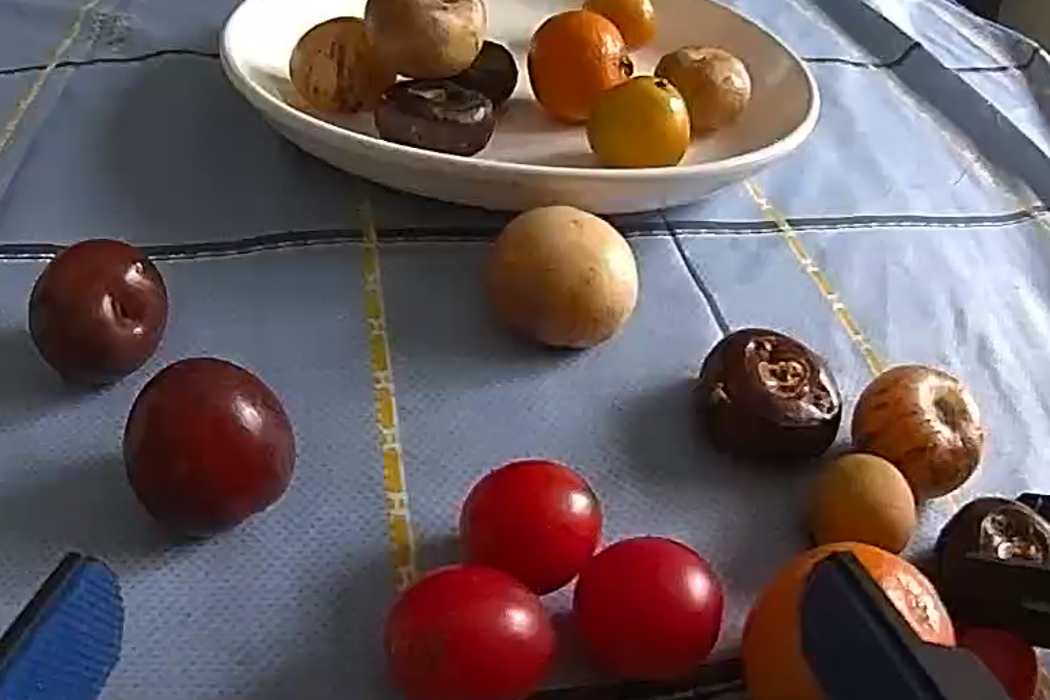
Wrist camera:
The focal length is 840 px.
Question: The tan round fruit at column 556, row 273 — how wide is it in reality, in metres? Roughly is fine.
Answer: 0.04 metres

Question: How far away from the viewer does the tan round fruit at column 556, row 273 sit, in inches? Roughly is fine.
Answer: 9 inches

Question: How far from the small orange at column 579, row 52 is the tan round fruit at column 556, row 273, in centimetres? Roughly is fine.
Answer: 12 centimetres

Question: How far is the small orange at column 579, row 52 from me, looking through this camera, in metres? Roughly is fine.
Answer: 0.31 metres

